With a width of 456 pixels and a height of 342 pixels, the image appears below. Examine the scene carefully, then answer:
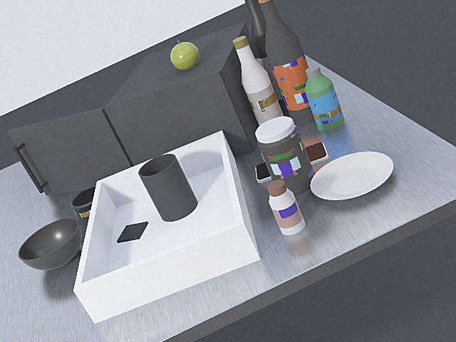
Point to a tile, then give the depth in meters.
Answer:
(132,232), 1.241 meters

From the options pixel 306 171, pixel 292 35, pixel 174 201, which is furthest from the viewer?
pixel 292 35

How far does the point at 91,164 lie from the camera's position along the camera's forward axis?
1480 millimetres

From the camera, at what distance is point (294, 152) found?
1099 millimetres

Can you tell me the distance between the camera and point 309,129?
4.441ft

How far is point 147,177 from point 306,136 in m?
0.367

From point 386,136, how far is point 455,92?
5.466ft

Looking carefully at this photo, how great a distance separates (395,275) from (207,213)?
0.888 m

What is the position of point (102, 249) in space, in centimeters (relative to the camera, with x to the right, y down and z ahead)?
(-24.1, 15.0, 118.1)

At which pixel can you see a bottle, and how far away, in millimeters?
[323,100], 1282 millimeters

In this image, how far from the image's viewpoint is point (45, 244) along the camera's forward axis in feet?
4.295

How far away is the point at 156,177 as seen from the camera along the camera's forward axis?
3.865 ft

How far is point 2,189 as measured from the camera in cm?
178.9

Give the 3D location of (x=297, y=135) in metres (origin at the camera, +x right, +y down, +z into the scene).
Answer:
(0.124, -0.064, 1.101)

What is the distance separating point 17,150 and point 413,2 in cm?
312.6

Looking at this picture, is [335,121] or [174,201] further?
[335,121]

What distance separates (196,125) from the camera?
4.434ft

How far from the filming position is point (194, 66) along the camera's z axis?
4.495ft

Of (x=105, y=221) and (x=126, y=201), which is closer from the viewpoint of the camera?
(x=105, y=221)
